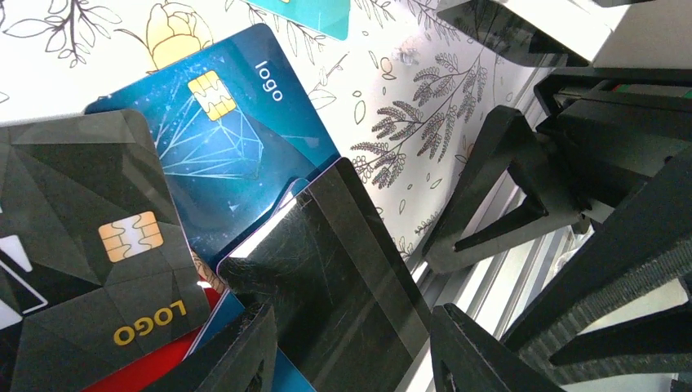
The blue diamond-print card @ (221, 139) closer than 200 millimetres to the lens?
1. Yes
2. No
1. Yes
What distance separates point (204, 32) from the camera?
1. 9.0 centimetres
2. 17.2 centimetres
1. 9.0 centimetres
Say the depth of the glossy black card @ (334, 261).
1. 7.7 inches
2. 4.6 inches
2. 4.6 inches
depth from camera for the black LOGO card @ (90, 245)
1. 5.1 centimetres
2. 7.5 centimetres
2. 7.5 centimetres
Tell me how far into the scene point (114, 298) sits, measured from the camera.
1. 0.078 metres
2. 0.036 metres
1. 0.078 metres
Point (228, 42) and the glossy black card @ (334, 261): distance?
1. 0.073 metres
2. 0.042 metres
1. 0.073 metres
